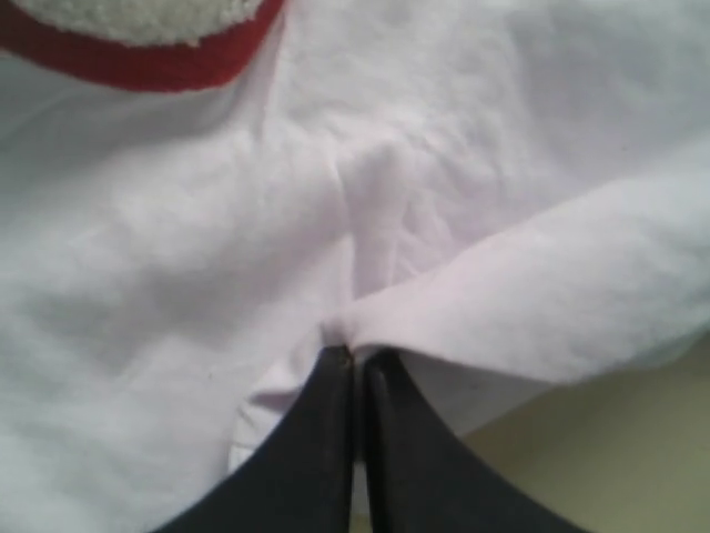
Q1. which of the spot at pixel (307, 431) and the spot at pixel (643, 428) does the camera see from farther away
A1. spot at pixel (643, 428)

